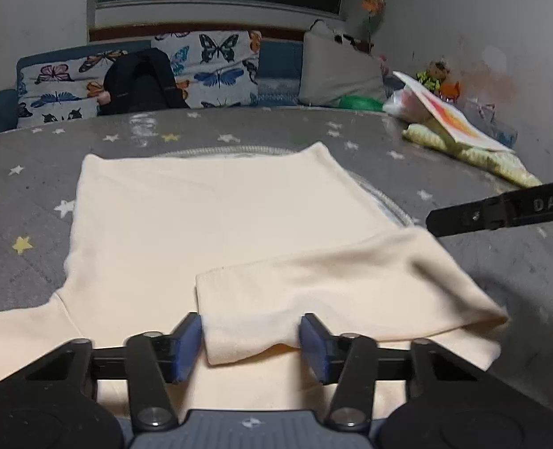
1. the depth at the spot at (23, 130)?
41.4 cm
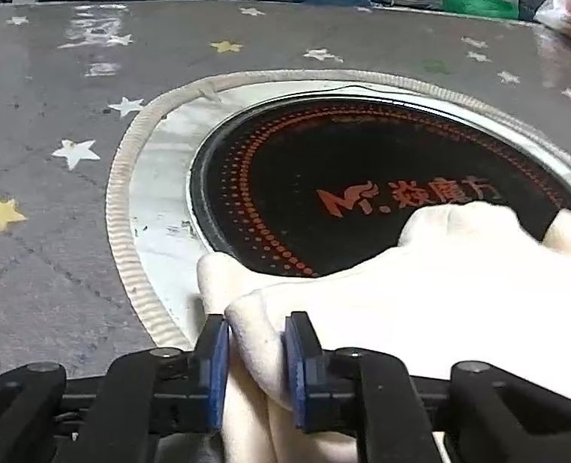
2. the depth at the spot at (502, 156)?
34.9 cm
